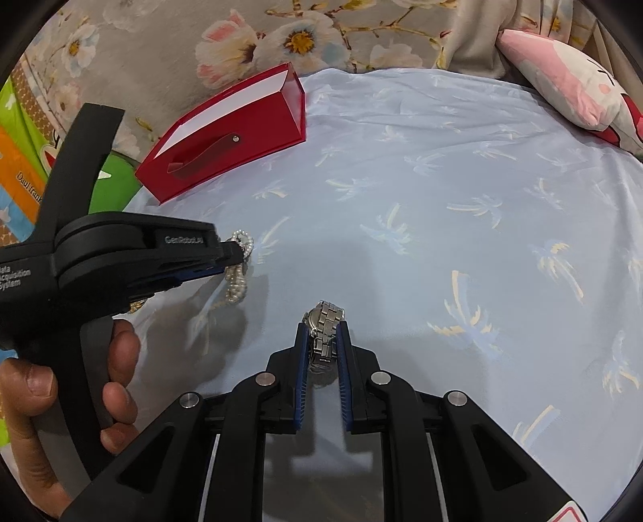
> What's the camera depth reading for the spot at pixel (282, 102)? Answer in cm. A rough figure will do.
29 cm.
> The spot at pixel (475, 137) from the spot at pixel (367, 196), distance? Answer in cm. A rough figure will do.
18 cm.
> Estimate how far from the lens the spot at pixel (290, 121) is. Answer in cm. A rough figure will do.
32 cm.
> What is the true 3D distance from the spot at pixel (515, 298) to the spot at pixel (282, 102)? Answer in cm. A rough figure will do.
35 cm.
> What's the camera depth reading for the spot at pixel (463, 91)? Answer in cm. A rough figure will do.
34 cm.
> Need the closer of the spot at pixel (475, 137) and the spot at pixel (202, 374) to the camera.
The spot at pixel (202, 374).
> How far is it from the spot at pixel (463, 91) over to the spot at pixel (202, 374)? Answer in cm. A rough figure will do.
60 cm.
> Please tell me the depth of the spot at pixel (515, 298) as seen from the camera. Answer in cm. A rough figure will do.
12 cm.
